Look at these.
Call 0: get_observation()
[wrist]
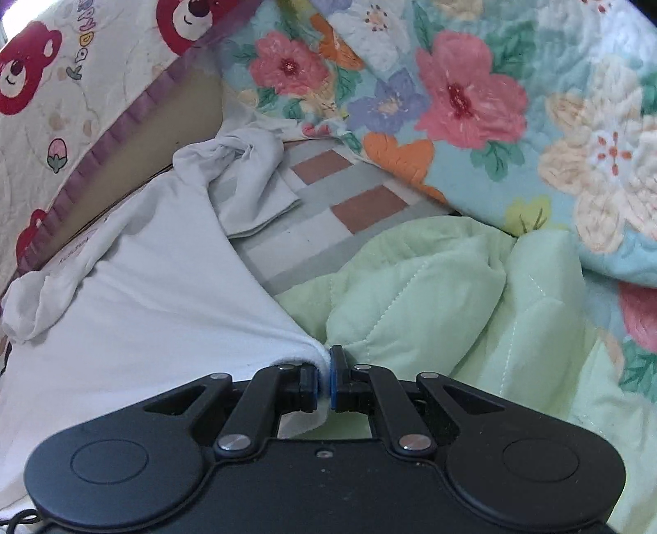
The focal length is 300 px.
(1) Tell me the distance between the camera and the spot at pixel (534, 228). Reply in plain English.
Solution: 19.7 centimetres.
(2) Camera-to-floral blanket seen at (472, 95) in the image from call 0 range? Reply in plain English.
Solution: Looks like 23.9 centimetres.
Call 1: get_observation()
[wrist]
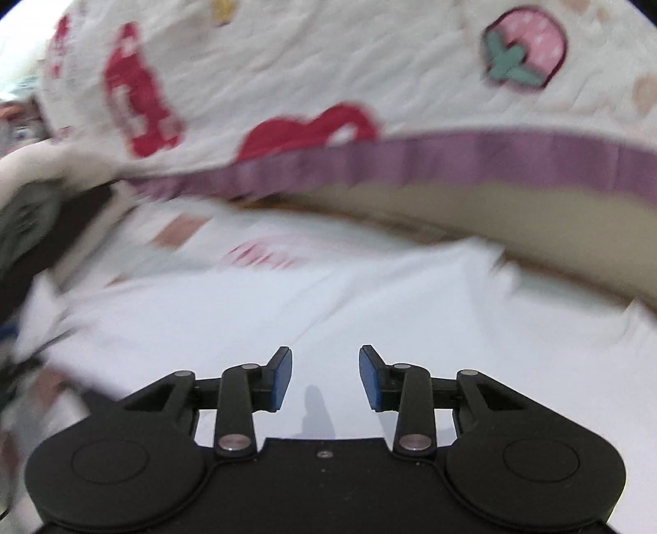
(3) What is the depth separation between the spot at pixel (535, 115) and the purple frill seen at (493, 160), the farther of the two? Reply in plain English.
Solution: About 4.0 centimetres further away.
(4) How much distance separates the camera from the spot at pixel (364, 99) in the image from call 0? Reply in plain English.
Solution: 41.2 centimetres, roughly.
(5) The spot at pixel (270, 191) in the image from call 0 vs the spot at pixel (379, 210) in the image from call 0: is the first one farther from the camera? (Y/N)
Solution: Y.
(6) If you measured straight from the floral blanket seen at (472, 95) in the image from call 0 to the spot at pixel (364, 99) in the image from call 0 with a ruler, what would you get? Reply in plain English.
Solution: Around 21.5 centimetres.
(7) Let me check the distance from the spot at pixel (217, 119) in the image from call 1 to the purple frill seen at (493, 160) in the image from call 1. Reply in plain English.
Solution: Estimated: 30.7 centimetres.
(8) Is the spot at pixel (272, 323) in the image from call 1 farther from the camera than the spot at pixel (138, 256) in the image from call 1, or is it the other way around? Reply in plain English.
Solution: The spot at pixel (138, 256) in the image from call 1, I'd say.
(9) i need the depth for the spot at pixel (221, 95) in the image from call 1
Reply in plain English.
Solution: The spot at pixel (221, 95) in the image from call 1 sits about 29.5 centimetres away.
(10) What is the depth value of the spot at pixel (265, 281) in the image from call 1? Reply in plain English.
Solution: Approximately 28.2 centimetres.
